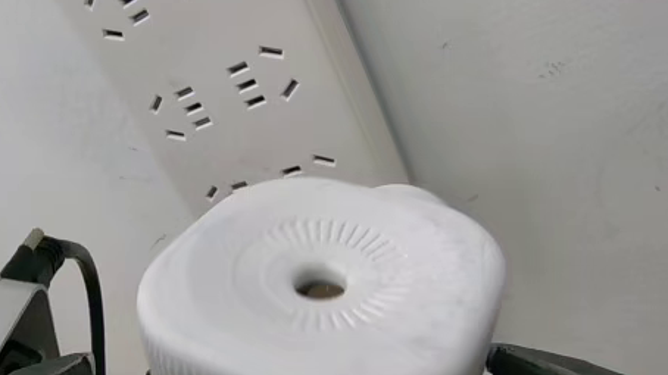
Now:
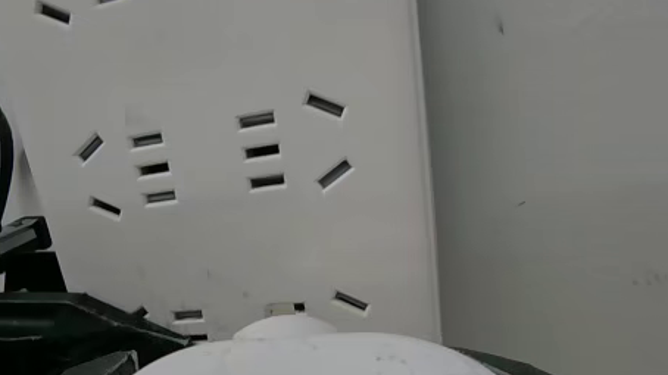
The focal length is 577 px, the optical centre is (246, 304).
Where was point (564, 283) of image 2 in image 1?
[490, 94]
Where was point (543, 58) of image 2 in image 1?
out of view
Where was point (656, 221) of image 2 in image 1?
[534, 21]
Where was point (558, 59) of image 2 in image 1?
out of view
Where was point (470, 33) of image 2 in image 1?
out of view
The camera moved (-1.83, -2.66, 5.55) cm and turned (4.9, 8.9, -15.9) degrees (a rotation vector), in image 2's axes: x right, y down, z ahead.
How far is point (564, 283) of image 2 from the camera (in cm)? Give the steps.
In image 1: (490, 94)
Lens distortion: small
With the camera's turn undone = (490, 94) rotated by (-4.9, -8.9, 15.9) degrees = (424, 214)
Disparity in x = 424 - 564 = -140 px
Pixels from centre = 424 - 246 = 178 px
Depth = (focal length * move right - pixels from centre * move ahead) / disparity = (577 * (-1.83) - 178 * 5.55) / (-140) = (-1055.91 - 987.9) / (-140) = -2043.81 / (-140) = 14.6 cm
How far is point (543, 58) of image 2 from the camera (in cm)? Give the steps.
In image 1: out of view, so can't triangulate
Estimated depth ≈ 12.5 cm
